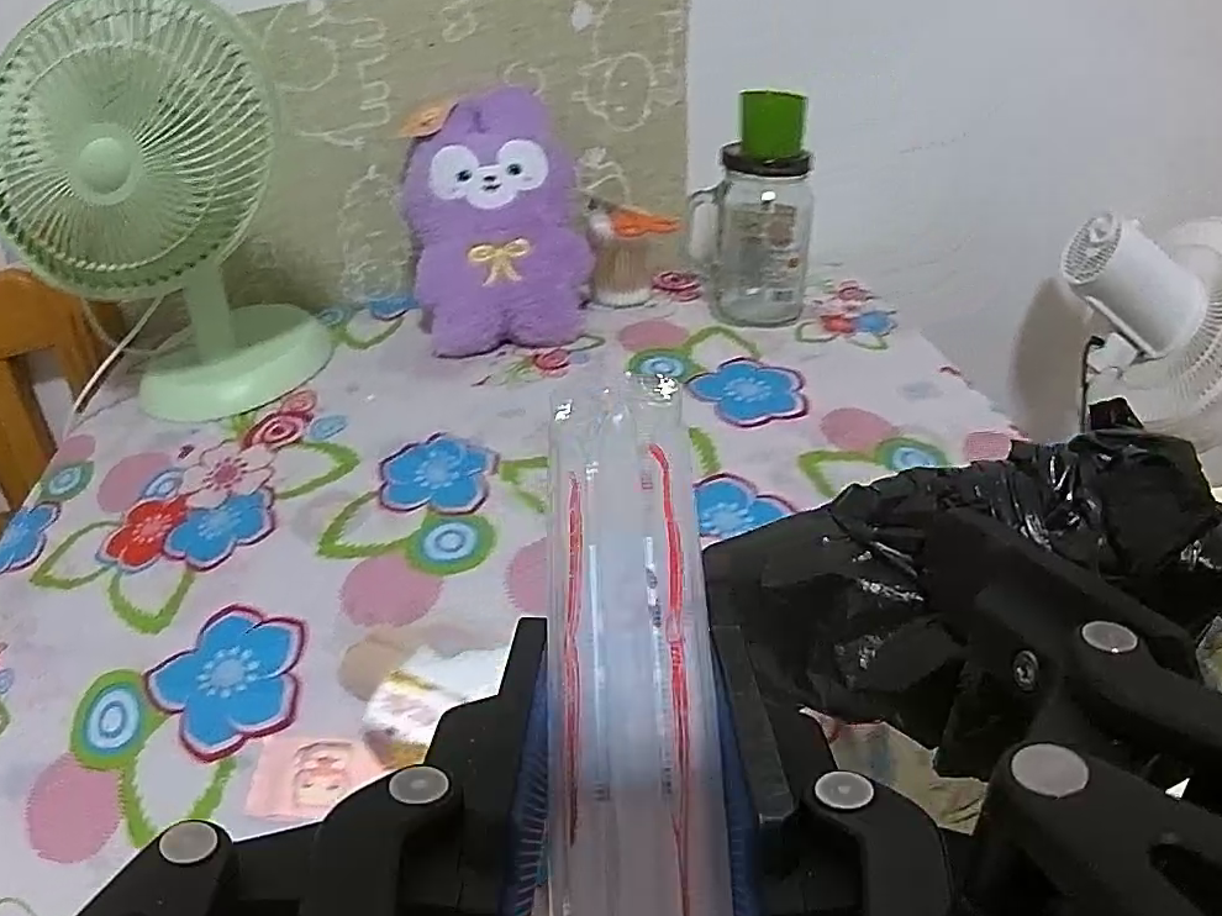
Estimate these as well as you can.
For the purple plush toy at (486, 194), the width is 12.5 centimetres.
